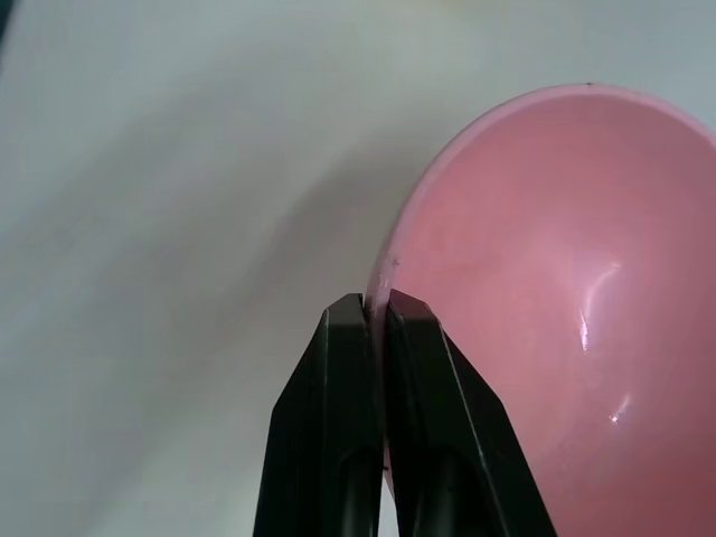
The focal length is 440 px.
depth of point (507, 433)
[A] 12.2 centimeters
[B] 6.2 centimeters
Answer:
[B] 6.2 centimeters
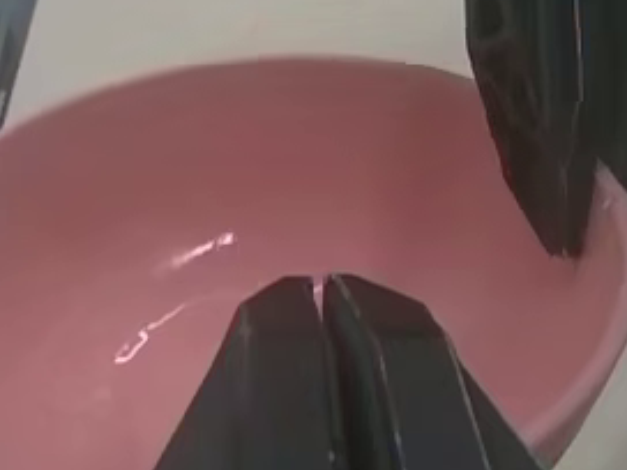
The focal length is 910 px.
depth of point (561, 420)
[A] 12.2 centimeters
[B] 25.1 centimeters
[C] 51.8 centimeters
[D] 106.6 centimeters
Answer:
[A] 12.2 centimeters
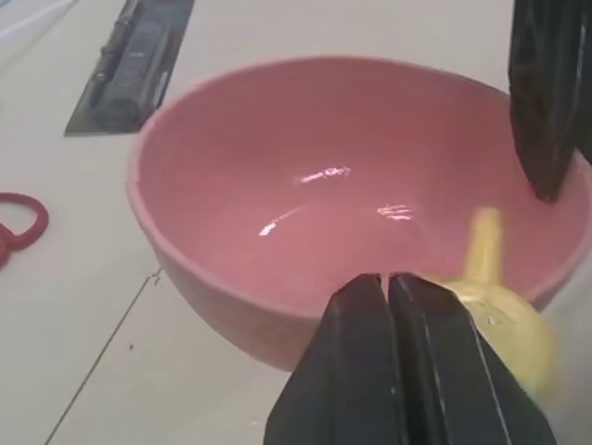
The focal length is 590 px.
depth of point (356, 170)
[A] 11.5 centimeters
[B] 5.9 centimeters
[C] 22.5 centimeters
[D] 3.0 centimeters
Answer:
[C] 22.5 centimeters
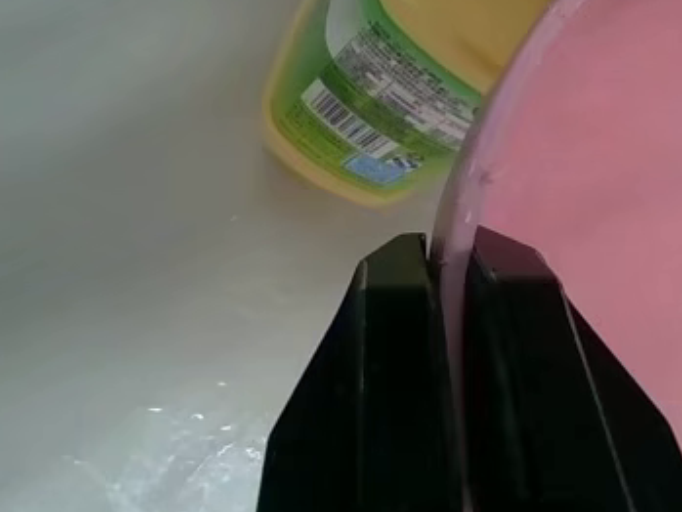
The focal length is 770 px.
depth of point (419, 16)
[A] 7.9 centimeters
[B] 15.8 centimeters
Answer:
[B] 15.8 centimeters
